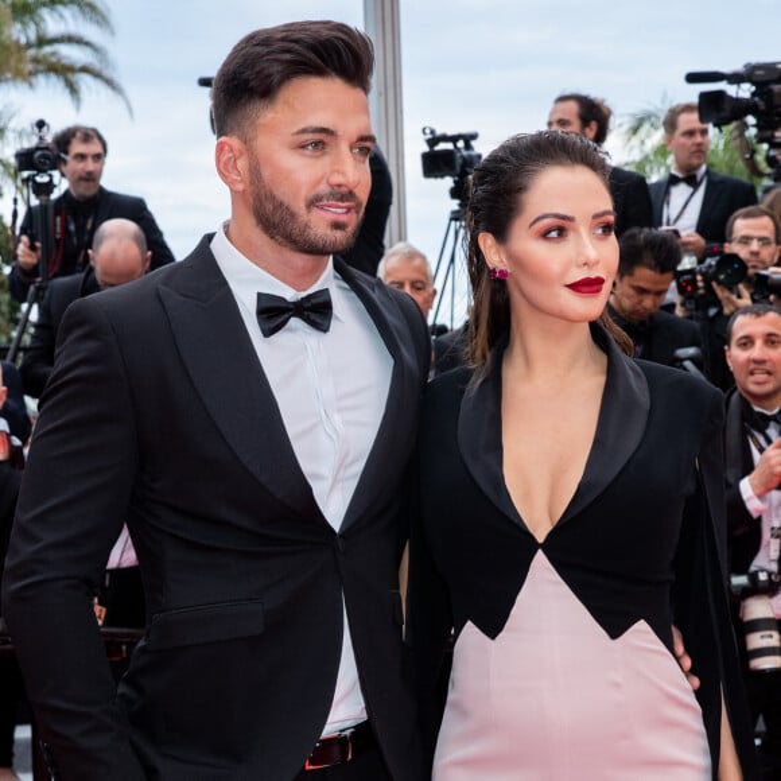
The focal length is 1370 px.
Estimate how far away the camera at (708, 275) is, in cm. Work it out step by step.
Edges: (678, 294), (747, 266)
Physical span ≈ 27.5 cm
Apparent span = √((747 - 678)² + (294 - 266)²) = 74 px
Depth = focal length × physical span / apparent span = 1370 × 27.5 / 74 = 509.1 cm
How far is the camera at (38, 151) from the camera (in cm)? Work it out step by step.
Edges: (38, 119), (38, 173)
Physical span ≈ 23.6 cm
Apparent span = 173 - 119 = 54 px
Depth = focal length × physical span / apparent span = 1370 × 23.6 / 54 = 598.7 cm
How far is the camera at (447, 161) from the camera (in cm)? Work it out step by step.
Edges: (458, 132), (459, 205)
Physical span ≈ 29.0 cm
Apparent span = √((459 - 458)² + (205 - 132)²) = 73 px
Depth = focal length × physical span / apparent span = 1370 × 29.0 / 73 = 544.2 cm
